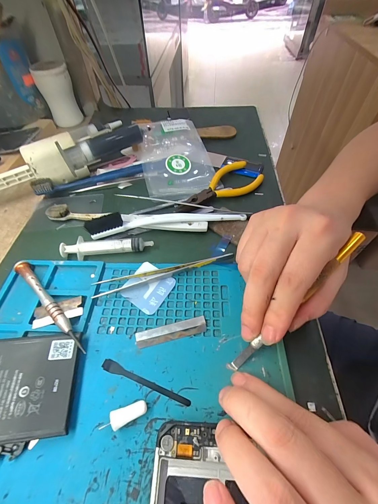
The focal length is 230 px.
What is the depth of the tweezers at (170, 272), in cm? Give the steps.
Edge pixels: (96, 284), (233, 253)
Actual size across the view ≈ 13.3 cm
Apparent size = √((233 - 96)² + (284 - 253)²) = 140 px
Distance = focal length · actual size / apparent size = 230 · 13.3 / 140 = 21.9 cm
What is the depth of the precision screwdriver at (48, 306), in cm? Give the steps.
Edge pixels: (18, 262), (85, 352)
Actual size across the view ≈ 9.6 cm
Apparent size = √((85 - 18)² + (352 - 262)²) = 112 px
Distance = focal length · actual size / apparent size = 230 · 9.6 / 112 = 19.7 cm
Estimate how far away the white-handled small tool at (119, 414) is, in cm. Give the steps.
Edge pixels: (98, 430), (145, 402)
Actual size across the view ≈ 3.6 cm
Apparent size = √((145 - 98)² + (430 - 402)²) = 55 px
Distance = focal length · actual size / apparent size = 230 · 3.6 / 55 = 15.1 cm
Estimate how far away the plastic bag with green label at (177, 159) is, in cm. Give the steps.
Edge pixels: (177, 119), (177, 200)
Actual size across the view ≈ 11.1 cm
Apparent size = 200 - 119 = 81 px
Distance = focal length · actual size / apparent size = 230 · 11.1 / 81 = 31.5 cm
